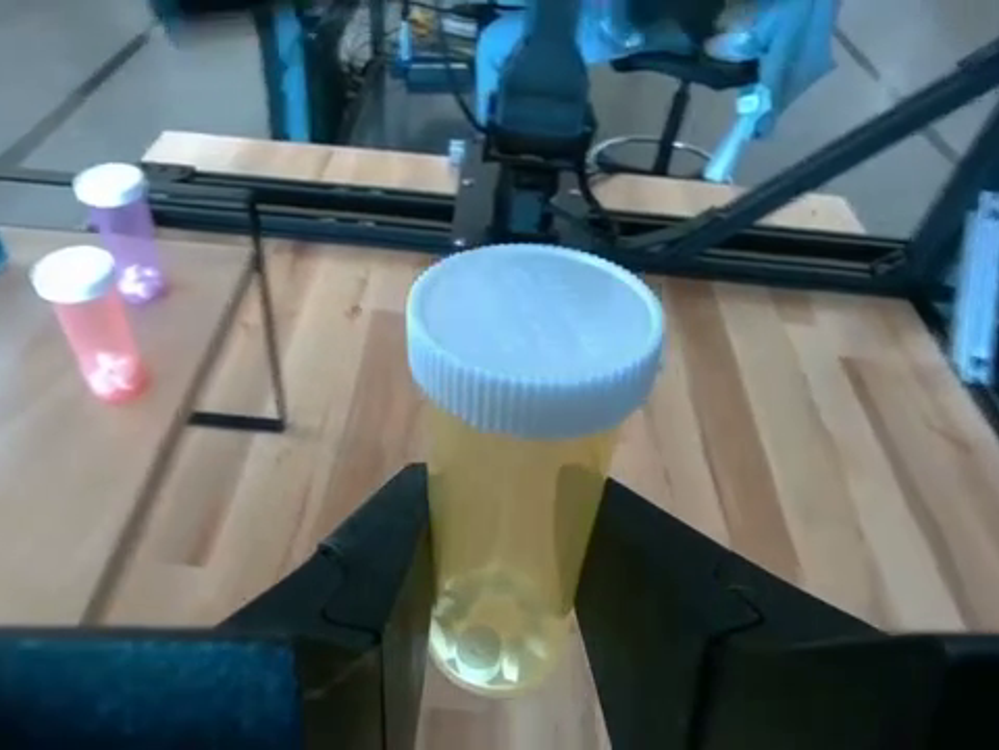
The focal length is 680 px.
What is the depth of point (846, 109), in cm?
261.9
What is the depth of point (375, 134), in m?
2.380
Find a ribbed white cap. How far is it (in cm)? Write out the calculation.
Pixel: (109, 184)
Edges: (73, 185), (146, 185)
Span in pixels = 146 - 73 = 73 px
Real span ~ 3.2 cm
Distance = focal length * real span / span in pixels = 680 * 3.2 / 73 = 29.8 cm
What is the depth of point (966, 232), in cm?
55.5
